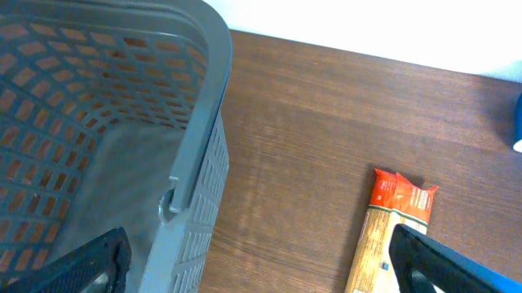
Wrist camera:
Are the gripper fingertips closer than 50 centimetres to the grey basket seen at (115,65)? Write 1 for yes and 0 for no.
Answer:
1
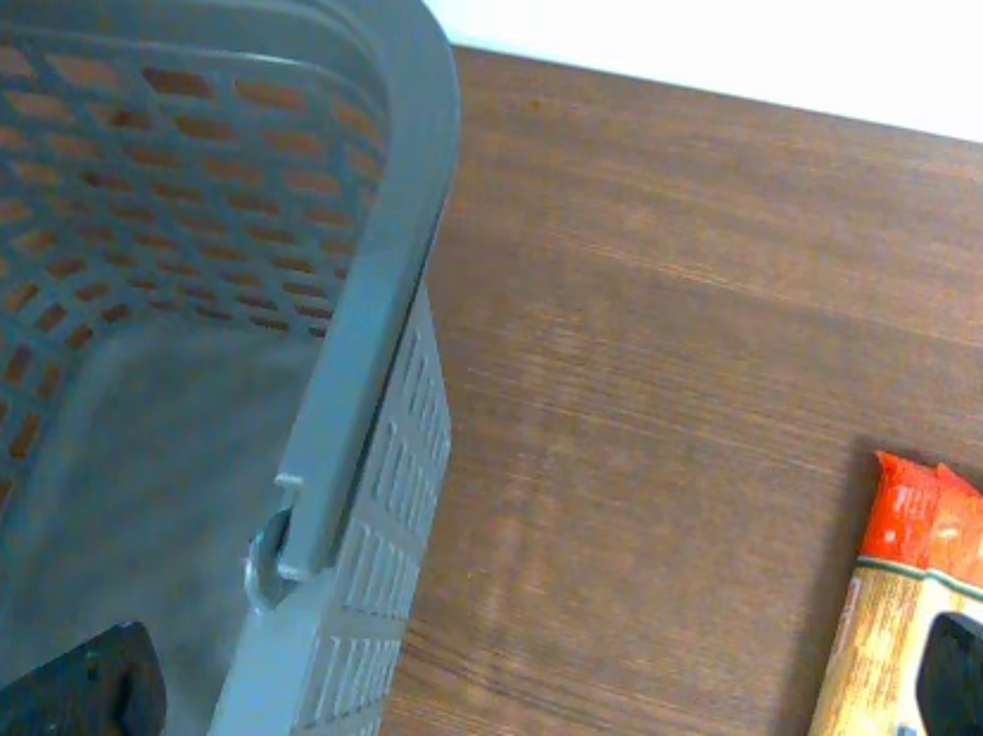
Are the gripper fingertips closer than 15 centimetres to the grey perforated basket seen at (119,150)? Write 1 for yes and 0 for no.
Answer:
0
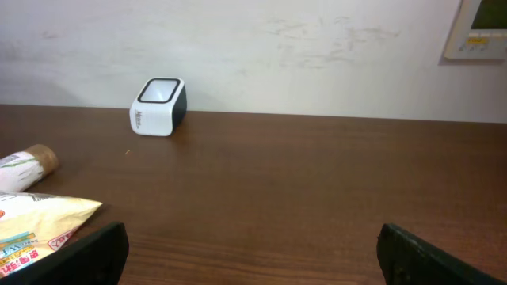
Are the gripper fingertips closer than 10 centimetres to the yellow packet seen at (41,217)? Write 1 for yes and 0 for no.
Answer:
0
